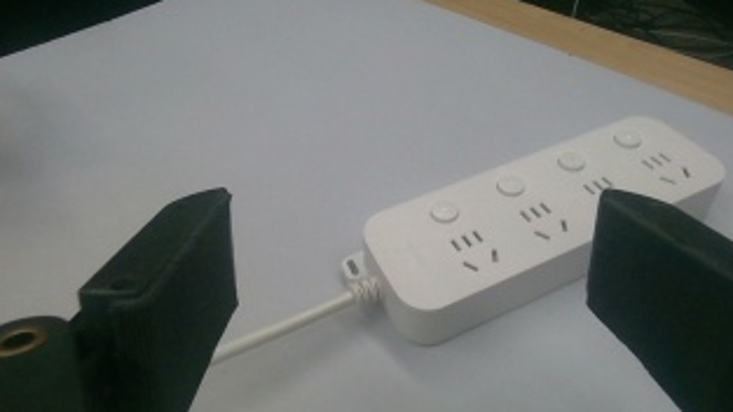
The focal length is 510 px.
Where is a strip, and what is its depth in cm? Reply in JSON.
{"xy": [544, 225], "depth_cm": 25.3}
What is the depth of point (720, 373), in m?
0.069
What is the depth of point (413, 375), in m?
0.237
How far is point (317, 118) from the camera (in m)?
0.384
